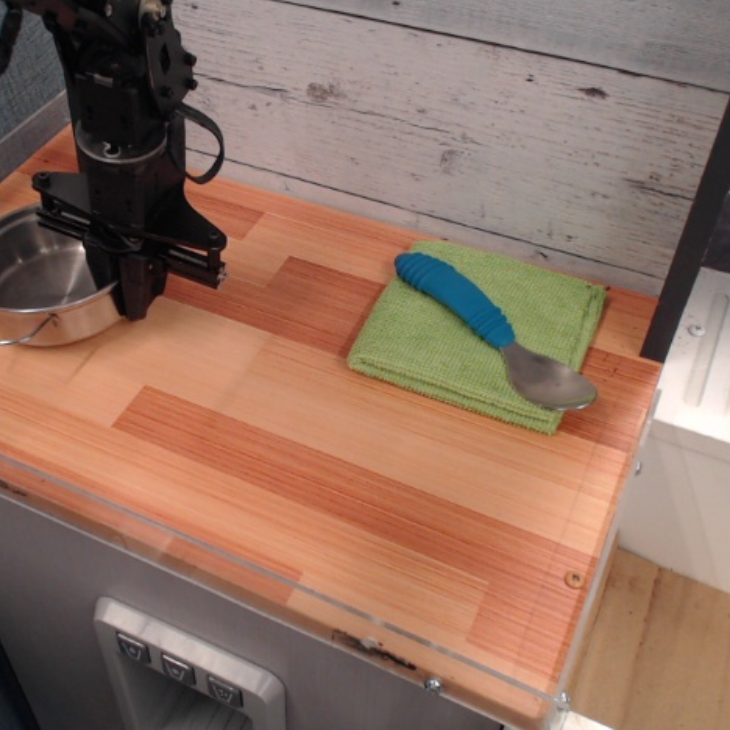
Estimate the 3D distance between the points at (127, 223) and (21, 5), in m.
0.13
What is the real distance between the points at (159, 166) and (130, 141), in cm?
3.2
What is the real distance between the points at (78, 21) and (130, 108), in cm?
6.0
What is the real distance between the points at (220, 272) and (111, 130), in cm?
8.9
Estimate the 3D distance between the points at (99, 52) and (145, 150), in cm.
4.4
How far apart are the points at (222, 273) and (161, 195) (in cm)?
4.7
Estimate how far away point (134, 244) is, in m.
0.46
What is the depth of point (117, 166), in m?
0.41
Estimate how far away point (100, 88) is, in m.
0.39
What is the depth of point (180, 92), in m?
0.41
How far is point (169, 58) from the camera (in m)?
0.39
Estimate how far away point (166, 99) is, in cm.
39.5
